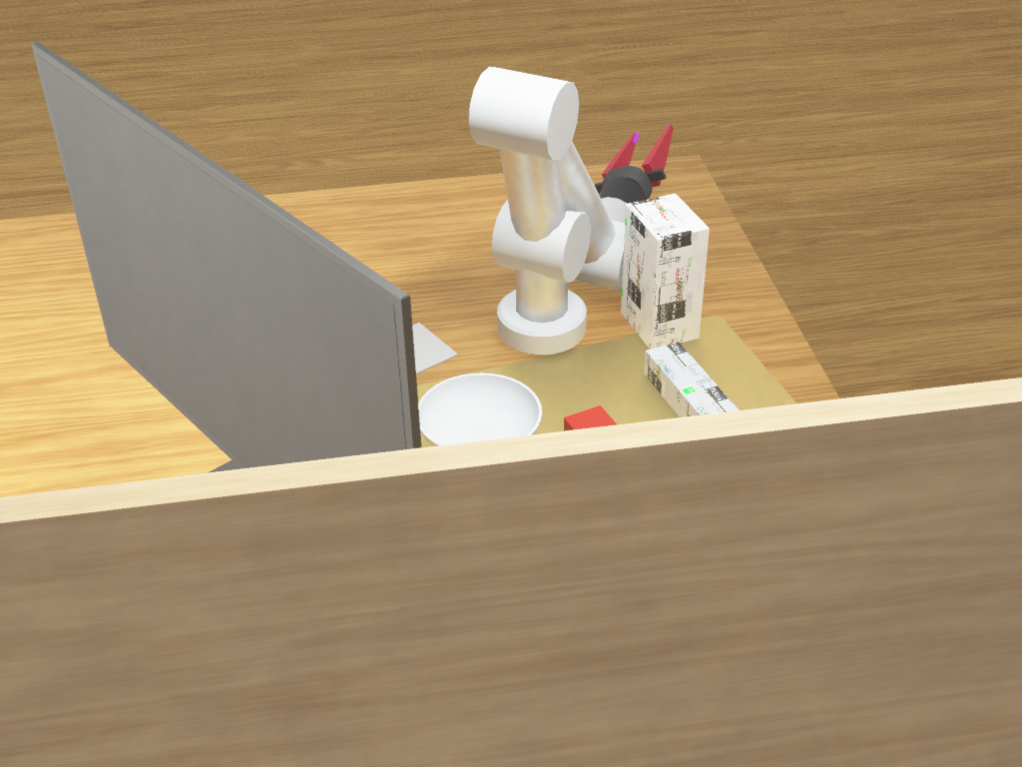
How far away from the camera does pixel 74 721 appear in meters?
0.76

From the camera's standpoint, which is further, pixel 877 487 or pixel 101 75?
pixel 101 75

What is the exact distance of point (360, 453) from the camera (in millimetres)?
1047

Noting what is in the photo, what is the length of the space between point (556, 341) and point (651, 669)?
76.6 centimetres

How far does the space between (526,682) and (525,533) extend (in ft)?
0.43

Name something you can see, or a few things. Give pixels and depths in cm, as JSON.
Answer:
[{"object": "bowl", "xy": [478, 409], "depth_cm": 147.4}]

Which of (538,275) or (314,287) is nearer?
(314,287)

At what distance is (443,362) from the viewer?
1.56m

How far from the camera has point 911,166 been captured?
139.86 inches

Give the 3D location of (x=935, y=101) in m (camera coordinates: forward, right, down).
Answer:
(3.860, 1.271, -0.844)

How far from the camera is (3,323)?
1636mm

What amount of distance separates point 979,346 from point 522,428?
70.87 inches

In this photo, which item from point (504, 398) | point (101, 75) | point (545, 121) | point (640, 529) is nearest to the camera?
point (640, 529)

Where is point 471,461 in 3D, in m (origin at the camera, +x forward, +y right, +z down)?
(0.694, -0.021, 0.042)

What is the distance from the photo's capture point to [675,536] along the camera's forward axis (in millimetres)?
750

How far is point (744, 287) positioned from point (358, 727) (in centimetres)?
101.1

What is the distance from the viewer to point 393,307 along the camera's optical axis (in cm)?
89.8

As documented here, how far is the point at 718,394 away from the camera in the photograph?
1444mm
